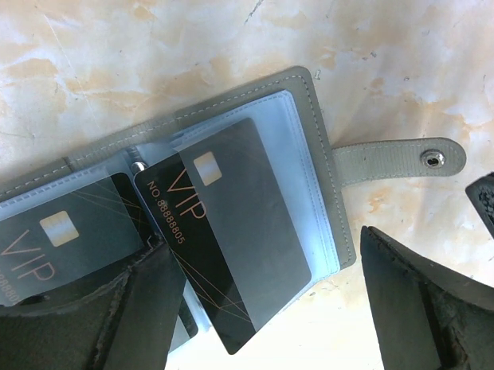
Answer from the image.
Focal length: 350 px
Query: how far r the fingers from the black VIP credit card seen at (209, 190)
Tell me briefly.
Result: Straight-line range from the fingertips to the black VIP credit card seen at (209, 190): 1.4 inches.
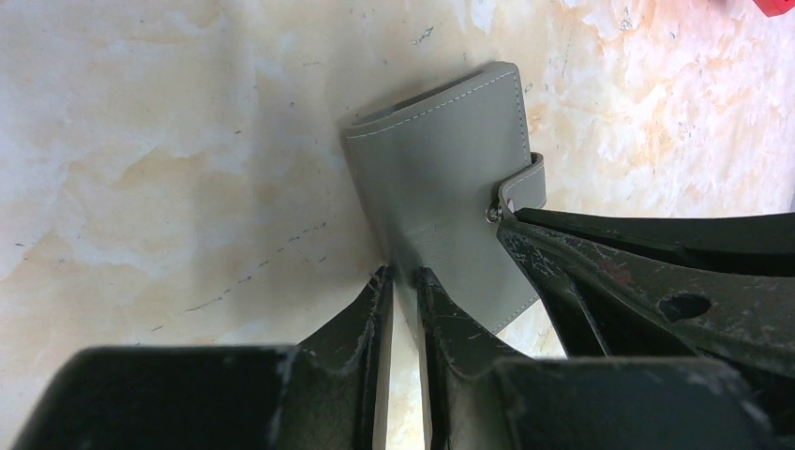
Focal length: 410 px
Query: how far r the fingers from the grey card holder seen at (445, 168)
Tell me briefly.
Result: Straight-line range from the fingertips to the grey card holder seen at (445, 168): 1.7 inches.
